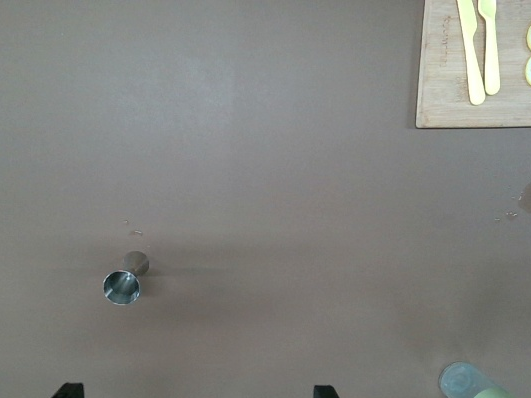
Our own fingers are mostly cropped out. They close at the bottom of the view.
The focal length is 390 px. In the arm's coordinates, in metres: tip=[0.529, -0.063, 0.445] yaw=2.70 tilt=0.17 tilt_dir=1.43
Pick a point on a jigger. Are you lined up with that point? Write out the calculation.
Jigger: pixel (120, 284)
Going straight down, the gripper lands at: (202, 212)
Offset right in the picture: about -0.113 m
Offset up in the picture: about -0.077 m
Picture right, in the arm's axes = (cos(yaw), sin(yaw)) = (cos(2.70), sin(2.70)) = (-0.904, 0.427)
Picture up, in the arm's axes = (-sin(yaw), cos(yaw)) = (-0.427, -0.904)
Move = offset right * picture right + offset up * picture up = -0.113 * (-0.904, 0.427) + (-0.077) * (-0.427, -0.904) = (0.135, 0.021) m
Goal = tip + move = (0.529, -0.063) + (0.135, 0.021) = (0.664, -0.042) m
Length of the move = sqrt(0.135^2 + 0.021^2) = 0.137 m
Lined up (within 0.02 m)? 0.137 >= 0.02, so no
